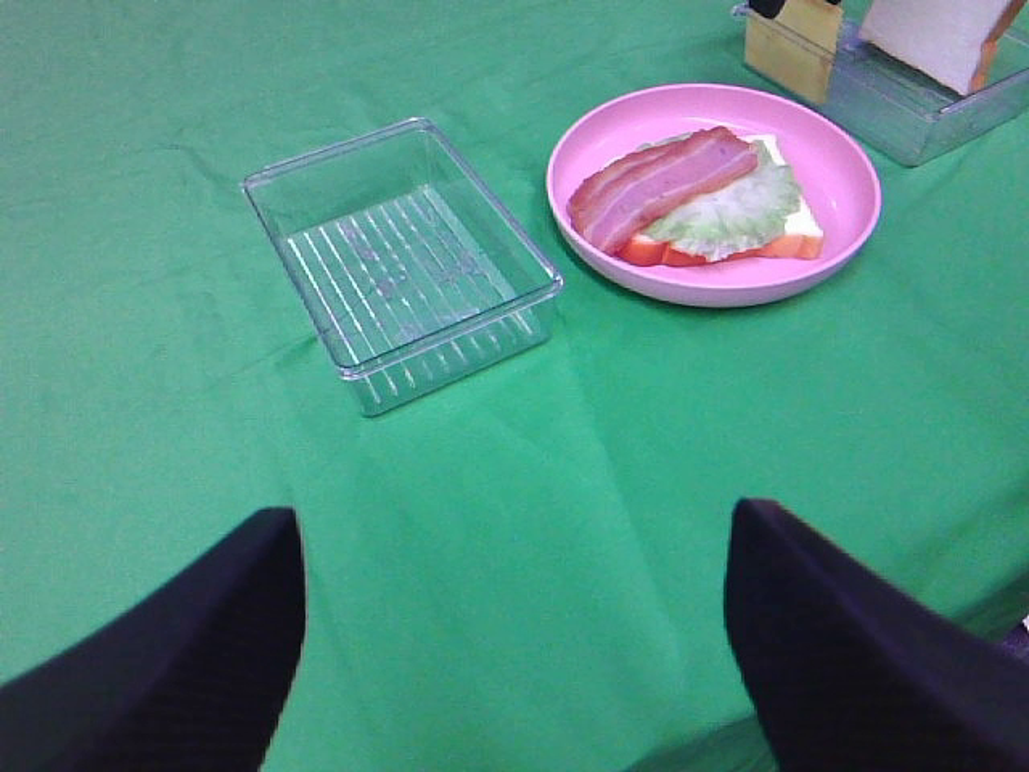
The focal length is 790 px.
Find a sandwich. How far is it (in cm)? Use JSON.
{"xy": [705, 197], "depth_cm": 50.7}
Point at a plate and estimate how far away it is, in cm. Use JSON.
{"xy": [838, 177], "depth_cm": 53.3}
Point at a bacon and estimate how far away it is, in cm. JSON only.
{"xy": [651, 180], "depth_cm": 51.1}
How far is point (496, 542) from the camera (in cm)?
38.7
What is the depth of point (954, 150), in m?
0.572
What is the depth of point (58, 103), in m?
0.667
